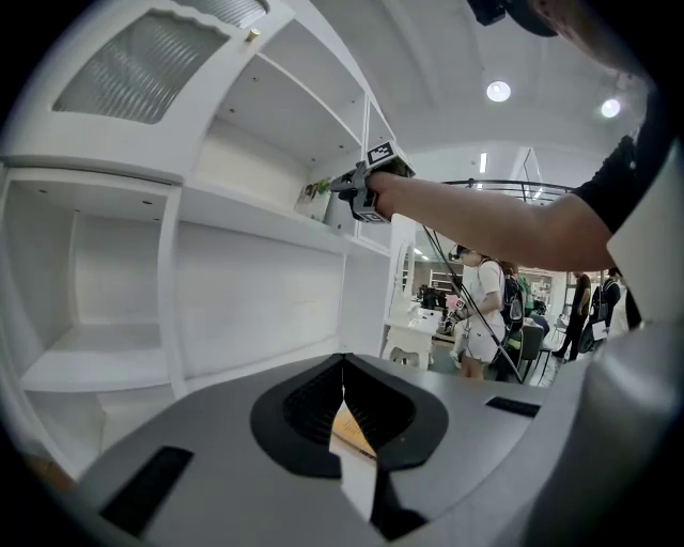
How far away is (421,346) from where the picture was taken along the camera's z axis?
123.8 cm

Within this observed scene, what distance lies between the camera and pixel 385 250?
2.106 ft

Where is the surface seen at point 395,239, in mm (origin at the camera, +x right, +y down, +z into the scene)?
(521, -331, 1480)

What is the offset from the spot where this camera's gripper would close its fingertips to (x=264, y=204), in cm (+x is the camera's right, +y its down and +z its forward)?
(-13.3, -16.7, 12.7)

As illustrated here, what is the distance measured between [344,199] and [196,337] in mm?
545

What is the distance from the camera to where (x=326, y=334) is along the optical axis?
777 millimetres

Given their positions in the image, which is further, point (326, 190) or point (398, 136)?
point (398, 136)

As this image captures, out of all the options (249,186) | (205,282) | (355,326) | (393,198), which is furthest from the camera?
(355,326)

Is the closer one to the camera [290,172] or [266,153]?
[266,153]

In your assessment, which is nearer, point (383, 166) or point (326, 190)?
point (383, 166)

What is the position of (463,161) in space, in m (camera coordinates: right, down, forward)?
(3.532, -3.273, 3.452)

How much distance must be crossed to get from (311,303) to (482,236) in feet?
2.055

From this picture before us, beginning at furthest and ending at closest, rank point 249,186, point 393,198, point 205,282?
point 249,186 → point 205,282 → point 393,198

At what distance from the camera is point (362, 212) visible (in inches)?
12.05

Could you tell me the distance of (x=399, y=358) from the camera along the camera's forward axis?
139.4cm

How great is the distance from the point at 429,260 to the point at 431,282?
3.023ft

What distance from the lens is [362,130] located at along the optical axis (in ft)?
1.457

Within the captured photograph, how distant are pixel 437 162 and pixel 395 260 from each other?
4.541 metres

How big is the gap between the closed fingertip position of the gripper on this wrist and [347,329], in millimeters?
749

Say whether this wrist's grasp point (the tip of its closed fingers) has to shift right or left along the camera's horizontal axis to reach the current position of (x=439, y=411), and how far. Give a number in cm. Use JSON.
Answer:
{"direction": "right", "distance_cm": 2.8}

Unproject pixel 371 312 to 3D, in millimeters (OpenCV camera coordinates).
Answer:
(142, 181, 748)

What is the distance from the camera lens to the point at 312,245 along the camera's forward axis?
0.596 metres

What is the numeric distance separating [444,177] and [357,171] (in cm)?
534.9

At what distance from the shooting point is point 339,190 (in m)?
0.369

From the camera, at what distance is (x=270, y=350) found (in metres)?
0.533

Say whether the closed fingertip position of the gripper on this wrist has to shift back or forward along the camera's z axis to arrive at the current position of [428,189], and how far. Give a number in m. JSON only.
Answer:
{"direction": "forward", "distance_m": 0.114}

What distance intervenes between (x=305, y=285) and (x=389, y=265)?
378 mm
